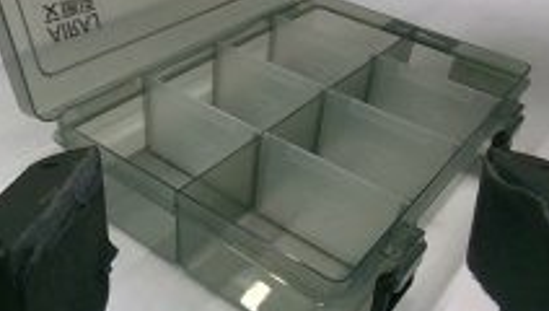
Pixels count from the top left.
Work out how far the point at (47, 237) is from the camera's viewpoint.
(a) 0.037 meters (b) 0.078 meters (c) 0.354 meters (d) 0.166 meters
(b)
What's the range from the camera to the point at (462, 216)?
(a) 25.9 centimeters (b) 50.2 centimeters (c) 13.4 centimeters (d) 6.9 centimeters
(a)
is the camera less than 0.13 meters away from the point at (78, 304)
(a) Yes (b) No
(a)
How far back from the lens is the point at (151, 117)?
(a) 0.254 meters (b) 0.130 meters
(a)
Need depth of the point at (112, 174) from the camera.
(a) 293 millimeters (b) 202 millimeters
(b)
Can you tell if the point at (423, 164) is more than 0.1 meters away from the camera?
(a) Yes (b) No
(a)
